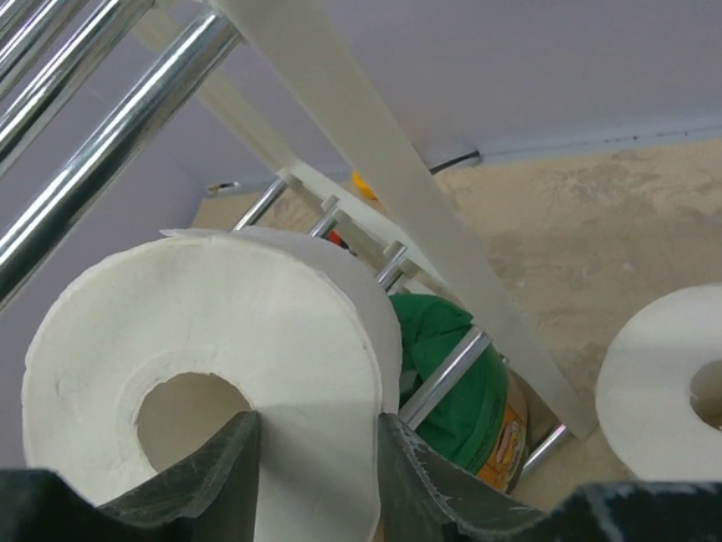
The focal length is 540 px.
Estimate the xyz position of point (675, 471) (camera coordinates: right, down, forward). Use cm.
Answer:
(14.0, 8.9, 24.5)

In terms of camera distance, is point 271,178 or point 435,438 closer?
point 435,438

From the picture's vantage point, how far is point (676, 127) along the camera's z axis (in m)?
0.433

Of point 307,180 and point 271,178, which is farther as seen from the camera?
point 271,178

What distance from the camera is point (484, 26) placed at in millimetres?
403

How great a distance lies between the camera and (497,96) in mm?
463

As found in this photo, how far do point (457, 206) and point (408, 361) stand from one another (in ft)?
0.855

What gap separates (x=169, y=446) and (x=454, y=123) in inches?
16.76

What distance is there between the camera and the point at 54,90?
141 millimetres

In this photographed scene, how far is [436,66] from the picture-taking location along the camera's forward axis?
45.0 centimetres

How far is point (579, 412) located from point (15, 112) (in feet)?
1.058

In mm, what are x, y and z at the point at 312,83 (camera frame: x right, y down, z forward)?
(-11, -41, 119)

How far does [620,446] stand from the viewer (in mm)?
260

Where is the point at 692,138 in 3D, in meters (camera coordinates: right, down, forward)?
(0.251, -0.100, 0.423)

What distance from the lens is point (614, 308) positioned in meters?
0.390

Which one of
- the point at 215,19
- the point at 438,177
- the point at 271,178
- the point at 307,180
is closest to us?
the point at 215,19

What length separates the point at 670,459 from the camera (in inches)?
9.77

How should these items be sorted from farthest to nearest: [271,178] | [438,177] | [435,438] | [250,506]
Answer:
1. [271,178]
2. [438,177]
3. [435,438]
4. [250,506]

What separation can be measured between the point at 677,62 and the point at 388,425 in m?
0.388

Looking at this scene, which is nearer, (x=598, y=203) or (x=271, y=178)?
(x=598, y=203)

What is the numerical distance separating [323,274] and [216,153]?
1.885ft

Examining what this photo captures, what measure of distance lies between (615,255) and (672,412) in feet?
0.577

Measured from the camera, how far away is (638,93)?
0.425 meters
